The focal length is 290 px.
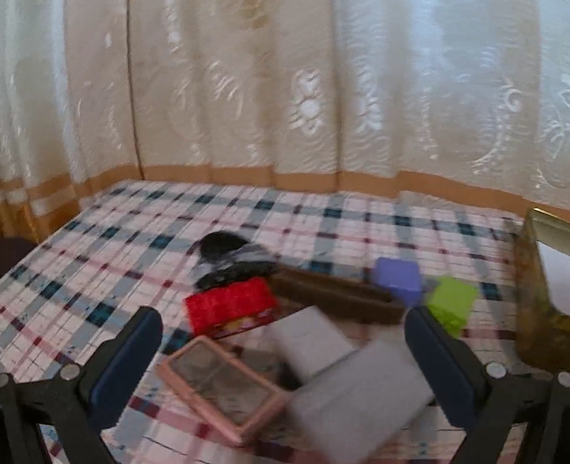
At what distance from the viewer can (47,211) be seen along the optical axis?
46.2 cm

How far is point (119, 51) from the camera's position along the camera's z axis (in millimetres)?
323

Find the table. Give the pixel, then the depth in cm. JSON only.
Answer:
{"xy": [148, 214], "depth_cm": 34.9}

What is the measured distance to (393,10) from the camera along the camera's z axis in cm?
24.7

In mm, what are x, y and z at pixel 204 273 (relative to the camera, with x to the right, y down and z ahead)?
(-61, 31, 216)

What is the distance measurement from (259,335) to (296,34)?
310 mm

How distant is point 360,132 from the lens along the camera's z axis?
330mm

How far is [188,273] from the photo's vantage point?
10.02 inches

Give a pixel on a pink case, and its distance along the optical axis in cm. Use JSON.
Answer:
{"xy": [225, 391], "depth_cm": 14.3}

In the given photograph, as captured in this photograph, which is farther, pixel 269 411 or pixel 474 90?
pixel 474 90

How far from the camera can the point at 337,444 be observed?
0.114 meters

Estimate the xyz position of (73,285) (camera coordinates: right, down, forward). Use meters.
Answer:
(-0.209, 0.054, 0.229)

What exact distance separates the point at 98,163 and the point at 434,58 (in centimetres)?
54.2

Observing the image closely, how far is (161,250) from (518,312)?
350 mm

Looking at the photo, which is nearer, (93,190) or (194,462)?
(194,462)

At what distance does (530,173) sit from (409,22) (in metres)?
0.266

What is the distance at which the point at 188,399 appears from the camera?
5.38 inches

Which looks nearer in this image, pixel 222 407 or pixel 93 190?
pixel 222 407

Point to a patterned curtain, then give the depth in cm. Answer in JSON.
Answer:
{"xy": [291, 43], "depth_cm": 28.4}

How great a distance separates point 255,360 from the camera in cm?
18.0

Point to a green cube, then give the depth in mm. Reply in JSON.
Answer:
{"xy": [453, 303], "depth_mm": 176}

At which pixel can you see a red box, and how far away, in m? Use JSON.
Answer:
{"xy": [232, 305], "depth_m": 0.197}

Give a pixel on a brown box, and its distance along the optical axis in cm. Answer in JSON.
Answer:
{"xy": [334, 293], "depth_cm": 19.8}
